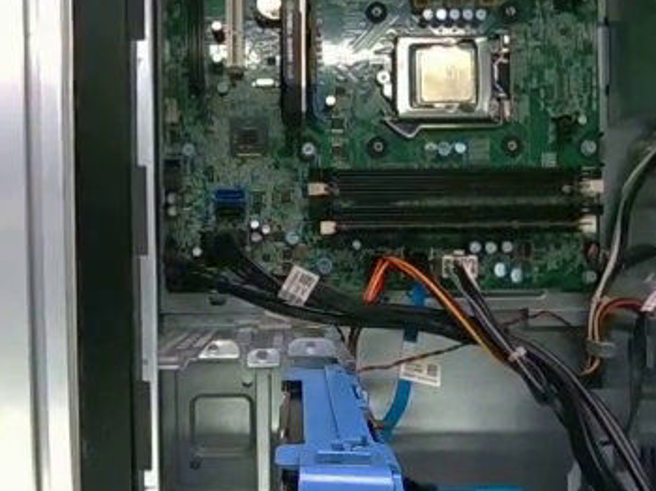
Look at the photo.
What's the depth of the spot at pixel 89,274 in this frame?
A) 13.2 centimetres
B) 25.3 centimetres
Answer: B) 25.3 centimetres
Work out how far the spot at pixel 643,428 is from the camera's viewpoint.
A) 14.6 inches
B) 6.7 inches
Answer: A) 14.6 inches
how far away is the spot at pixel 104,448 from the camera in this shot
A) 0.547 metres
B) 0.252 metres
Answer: B) 0.252 metres
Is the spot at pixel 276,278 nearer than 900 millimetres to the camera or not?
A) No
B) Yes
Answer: B) Yes
